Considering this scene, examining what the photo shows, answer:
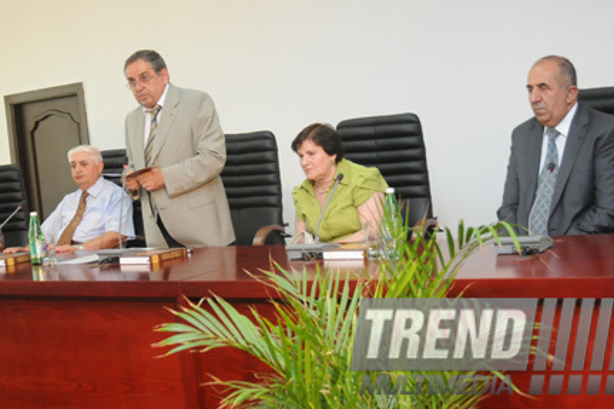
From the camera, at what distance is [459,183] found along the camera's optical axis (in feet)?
14.2

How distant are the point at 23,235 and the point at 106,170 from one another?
59cm

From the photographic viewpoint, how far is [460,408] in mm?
1577

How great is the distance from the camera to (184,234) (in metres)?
3.33

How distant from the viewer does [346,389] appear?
142 cm

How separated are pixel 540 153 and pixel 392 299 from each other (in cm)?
160

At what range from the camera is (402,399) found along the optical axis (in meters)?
1.46

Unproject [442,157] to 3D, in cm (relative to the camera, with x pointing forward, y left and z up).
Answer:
(438, -74, 26)

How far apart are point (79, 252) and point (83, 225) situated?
0.62m

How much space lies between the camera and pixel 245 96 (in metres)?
4.99

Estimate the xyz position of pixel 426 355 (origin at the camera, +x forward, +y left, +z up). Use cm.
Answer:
(147, -22, -28)

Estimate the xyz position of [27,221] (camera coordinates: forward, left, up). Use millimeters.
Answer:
(4619, 1620, -99)

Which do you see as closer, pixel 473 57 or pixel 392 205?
pixel 392 205

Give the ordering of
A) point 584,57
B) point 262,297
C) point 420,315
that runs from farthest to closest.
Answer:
point 584,57
point 262,297
point 420,315

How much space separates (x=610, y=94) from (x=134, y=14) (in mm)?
3423

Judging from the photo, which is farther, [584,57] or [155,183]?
[584,57]

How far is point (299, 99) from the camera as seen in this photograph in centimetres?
479

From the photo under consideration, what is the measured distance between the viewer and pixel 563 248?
2.05 metres

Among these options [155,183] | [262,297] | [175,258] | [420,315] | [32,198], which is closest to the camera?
[420,315]

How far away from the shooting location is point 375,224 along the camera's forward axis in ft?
8.08

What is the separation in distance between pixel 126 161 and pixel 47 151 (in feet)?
6.41

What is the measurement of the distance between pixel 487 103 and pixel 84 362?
2.64 metres

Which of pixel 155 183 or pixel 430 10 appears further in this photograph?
pixel 430 10
